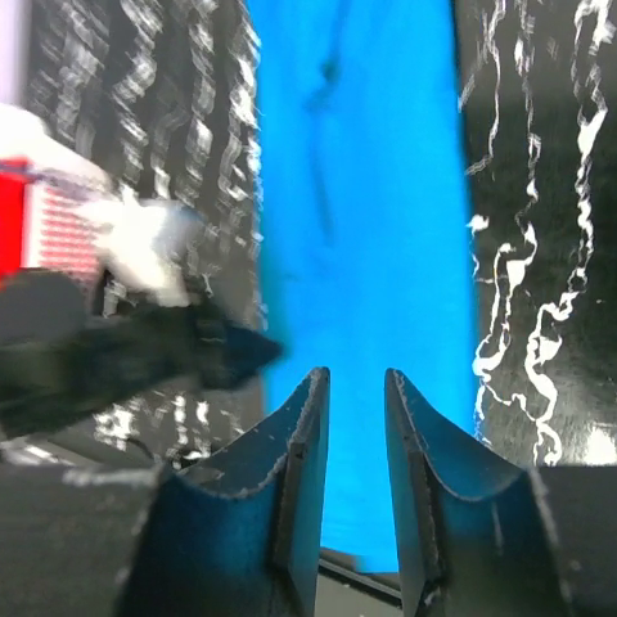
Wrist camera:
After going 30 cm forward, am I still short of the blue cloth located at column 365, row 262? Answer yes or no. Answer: No.
